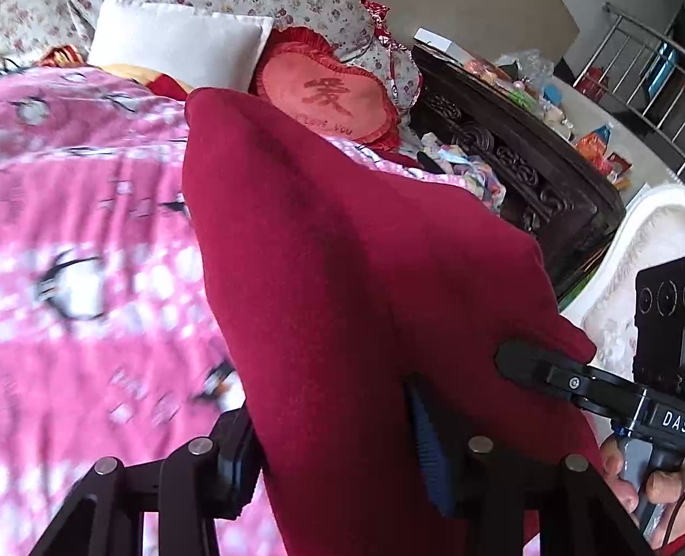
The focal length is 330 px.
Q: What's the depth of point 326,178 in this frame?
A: 151mm
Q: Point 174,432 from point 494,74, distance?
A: 1367mm
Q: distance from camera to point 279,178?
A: 126mm
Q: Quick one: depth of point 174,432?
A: 153mm
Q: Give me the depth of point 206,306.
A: 200mm
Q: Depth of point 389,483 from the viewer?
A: 84mm
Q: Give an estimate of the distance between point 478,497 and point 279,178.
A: 125mm
